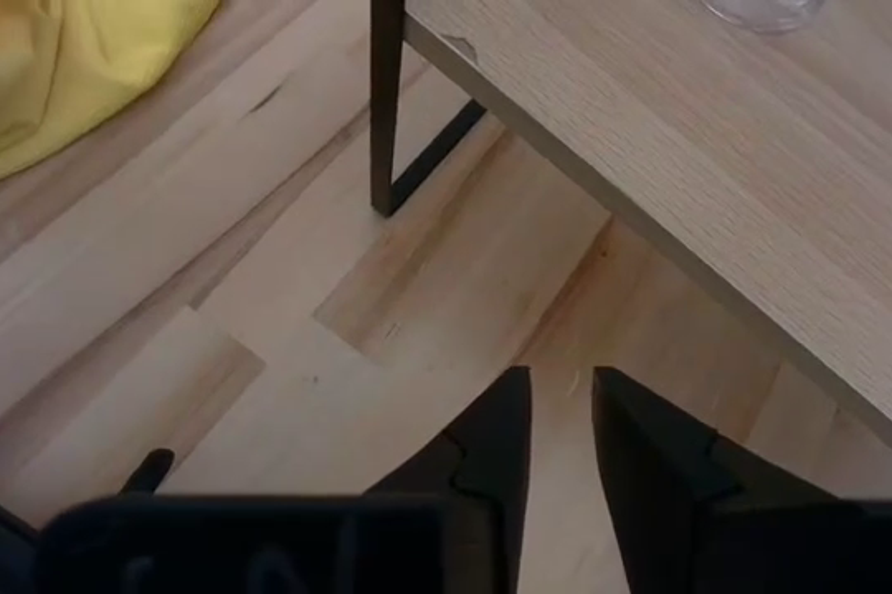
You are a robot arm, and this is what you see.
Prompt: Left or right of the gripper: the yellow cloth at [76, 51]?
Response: Left, that's it.

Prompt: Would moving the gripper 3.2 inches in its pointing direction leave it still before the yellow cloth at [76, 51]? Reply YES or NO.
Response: YES

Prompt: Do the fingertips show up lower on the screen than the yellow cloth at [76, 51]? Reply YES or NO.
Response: YES.

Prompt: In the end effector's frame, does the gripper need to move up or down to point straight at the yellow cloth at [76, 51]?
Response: Go up.

